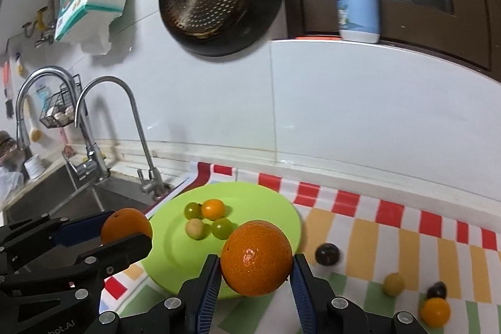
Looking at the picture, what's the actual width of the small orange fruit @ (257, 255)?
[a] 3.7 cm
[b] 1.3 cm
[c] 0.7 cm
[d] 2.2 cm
a

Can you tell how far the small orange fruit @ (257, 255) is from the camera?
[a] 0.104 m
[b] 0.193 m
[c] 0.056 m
a

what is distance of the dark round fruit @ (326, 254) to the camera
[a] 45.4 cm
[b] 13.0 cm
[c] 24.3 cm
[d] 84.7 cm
c

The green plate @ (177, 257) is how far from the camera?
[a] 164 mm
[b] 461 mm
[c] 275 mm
c

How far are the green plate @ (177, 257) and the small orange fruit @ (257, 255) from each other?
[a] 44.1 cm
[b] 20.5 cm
b

